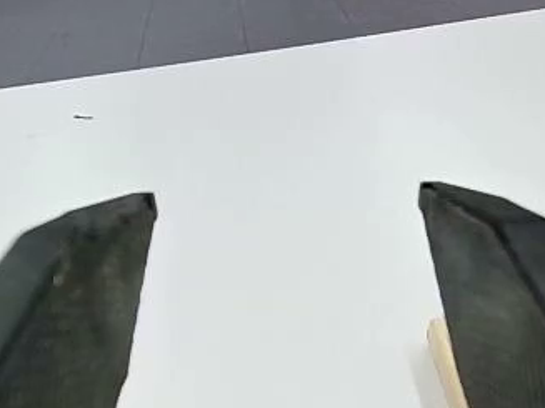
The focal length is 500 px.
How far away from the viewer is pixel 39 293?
62mm

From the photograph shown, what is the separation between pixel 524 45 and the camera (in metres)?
0.410

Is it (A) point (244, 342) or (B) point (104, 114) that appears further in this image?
(B) point (104, 114)

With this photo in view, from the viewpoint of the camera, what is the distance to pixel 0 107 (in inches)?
17.02

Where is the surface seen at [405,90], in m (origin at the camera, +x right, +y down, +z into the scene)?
(0.101, -0.086, 0.381)

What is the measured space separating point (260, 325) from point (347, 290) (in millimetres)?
45

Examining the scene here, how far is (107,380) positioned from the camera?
0.258 feet

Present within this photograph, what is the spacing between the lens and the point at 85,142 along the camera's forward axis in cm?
37.4

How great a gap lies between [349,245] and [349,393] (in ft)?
0.272

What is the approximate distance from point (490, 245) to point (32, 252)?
2.47 inches

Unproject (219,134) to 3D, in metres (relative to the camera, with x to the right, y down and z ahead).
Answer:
(-0.039, -0.051, 0.364)

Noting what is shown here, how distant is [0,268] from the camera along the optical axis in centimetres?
6.5

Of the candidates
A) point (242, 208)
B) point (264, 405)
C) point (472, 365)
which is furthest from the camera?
point (242, 208)

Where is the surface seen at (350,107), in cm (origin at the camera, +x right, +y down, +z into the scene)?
(5.8, -7.2, 37.1)

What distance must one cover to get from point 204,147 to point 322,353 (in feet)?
0.603

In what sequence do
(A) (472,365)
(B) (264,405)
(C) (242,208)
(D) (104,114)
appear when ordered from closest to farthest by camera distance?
(A) (472,365) < (B) (264,405) < (C) (242,208) < (D) (104,114)

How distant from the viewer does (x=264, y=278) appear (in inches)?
10.00

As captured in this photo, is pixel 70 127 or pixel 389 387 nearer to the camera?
pixel 389 387

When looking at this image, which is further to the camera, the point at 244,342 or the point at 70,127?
the point at 70,127

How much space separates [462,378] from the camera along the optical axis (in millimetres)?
85

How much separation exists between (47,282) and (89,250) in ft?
0.034

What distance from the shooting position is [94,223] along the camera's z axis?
7.8cm

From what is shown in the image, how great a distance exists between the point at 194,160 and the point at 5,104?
0.700 feet
